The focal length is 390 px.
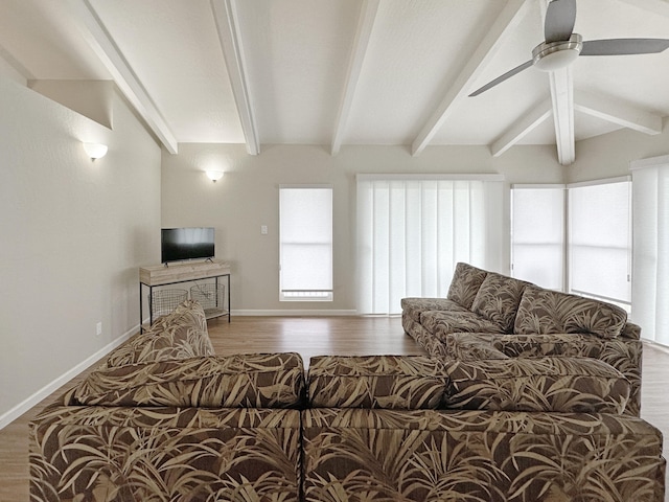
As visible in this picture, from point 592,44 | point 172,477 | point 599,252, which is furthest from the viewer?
point 599,252

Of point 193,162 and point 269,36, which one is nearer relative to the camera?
point 269,36

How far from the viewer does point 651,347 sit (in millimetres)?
4359

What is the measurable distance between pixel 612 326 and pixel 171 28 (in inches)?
164

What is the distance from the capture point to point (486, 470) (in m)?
1.20

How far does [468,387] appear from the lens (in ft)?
4.31

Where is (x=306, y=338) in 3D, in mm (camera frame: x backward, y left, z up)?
(-4723, 338, -1064)

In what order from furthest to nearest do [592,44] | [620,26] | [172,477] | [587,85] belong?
[587,85] > [620,26] > [592,44] > [172,477]

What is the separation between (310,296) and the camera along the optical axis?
5.98 metres

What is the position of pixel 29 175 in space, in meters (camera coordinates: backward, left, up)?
(-2.93, 2.30, 0.57)

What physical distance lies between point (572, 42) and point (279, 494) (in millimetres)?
2789

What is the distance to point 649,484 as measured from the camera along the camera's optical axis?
1.20m

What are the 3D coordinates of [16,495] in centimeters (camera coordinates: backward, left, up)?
(-194, 159, -122)

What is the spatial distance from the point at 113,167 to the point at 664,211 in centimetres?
616

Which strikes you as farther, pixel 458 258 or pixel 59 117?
pixel 458 258

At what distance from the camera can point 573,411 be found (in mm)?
1298

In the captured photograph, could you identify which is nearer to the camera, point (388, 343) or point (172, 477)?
point (172, 477)

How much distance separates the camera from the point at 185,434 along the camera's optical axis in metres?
1.21

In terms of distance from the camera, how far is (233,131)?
5.46 metres

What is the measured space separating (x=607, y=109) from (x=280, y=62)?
3768 millimetres

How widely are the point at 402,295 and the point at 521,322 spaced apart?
2.90 metres

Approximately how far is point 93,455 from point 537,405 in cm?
143

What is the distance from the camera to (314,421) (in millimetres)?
1230
